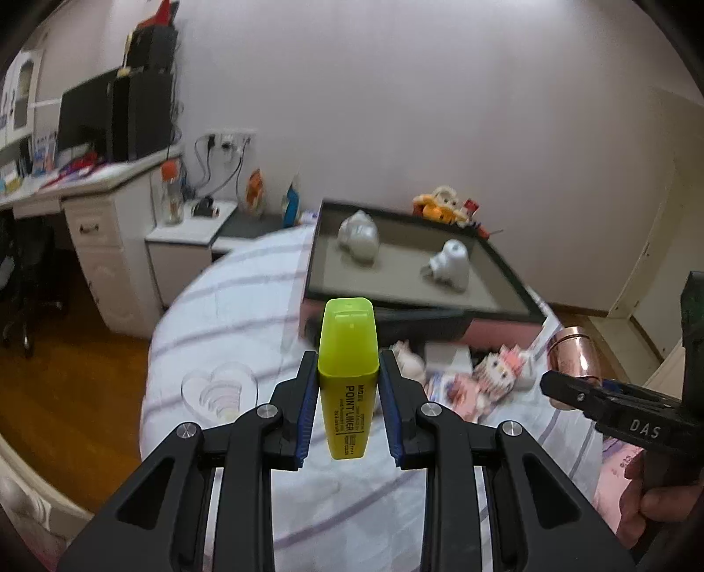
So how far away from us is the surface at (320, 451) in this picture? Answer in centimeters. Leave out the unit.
16.7
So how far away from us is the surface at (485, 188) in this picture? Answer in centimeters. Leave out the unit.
118.9
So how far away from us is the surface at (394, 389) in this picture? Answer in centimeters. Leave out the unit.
8.8
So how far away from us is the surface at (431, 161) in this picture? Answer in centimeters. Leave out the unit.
111.0
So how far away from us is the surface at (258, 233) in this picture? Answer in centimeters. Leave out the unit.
103.3
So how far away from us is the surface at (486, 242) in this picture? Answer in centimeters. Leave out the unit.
40.2
